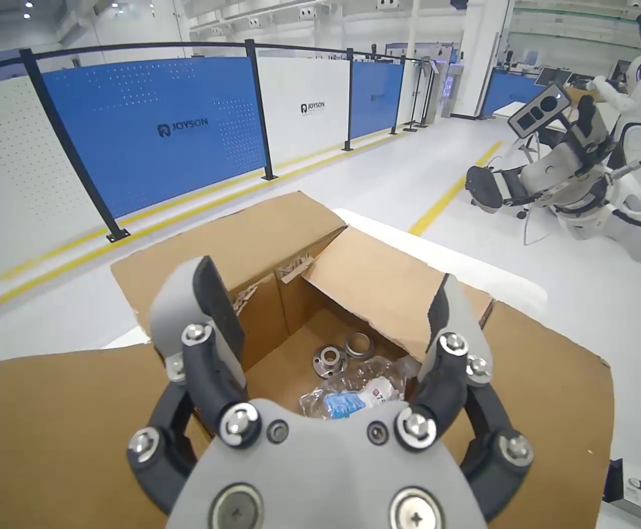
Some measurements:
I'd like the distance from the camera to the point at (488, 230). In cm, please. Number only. 192.4
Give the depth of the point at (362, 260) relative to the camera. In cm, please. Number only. 35.2
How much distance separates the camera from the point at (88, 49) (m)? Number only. 1.245
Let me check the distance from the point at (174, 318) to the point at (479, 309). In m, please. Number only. 0.297
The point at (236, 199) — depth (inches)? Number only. 89.2
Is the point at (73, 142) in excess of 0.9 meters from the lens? yes
